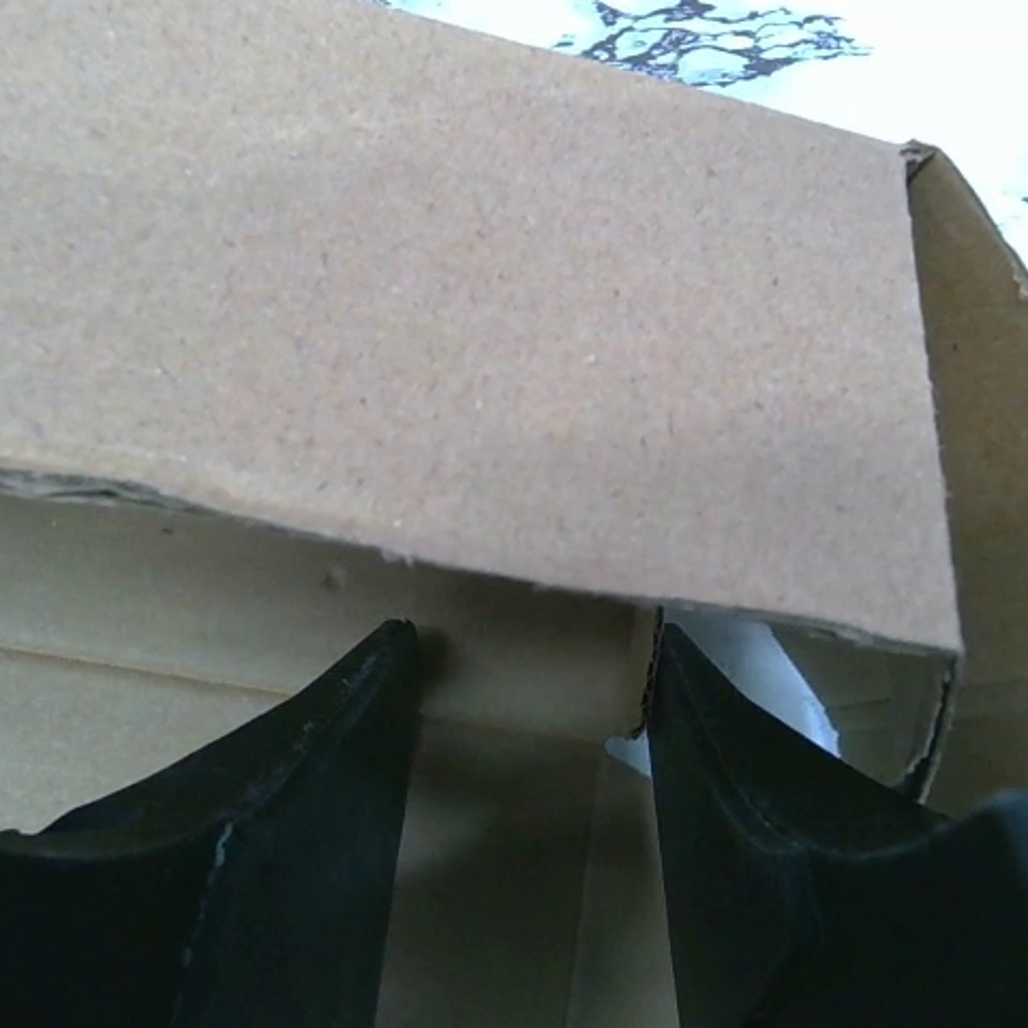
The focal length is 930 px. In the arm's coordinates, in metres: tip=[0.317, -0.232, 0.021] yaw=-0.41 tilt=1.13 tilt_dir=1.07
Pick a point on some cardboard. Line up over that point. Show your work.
Cardboard: at (260, 273)
Where the gripper would land: (528, 642)
Gap right in the image: about -0.031 m
Gap up in the image: about 0.015 m
Image right, in the arm's axes = (cos(yaw), sin(yaw)) = (cos(-0.41), sin(-0.41)) = (0.917, -0.399)
Image up, in the arm's axes = (-sin(yaw), cos(yaw)) = (0.399, 0.917)
Move = gap right * image right + gap up * image up = -0.031 * (0.917, -0.399) + 0.015 * (0.399, 0.917) = (-0.022, 0.026) m
Target = tip + move = (0.317, -0.232) + (-0.022, 0.026) = (0.295, -0.206) m
Distance to move = sqrt((-0.022)^2 + 0.026^2) = 0.034 m
Lined up already (within 0.02 m)? 0.034 >= 0.02, so no
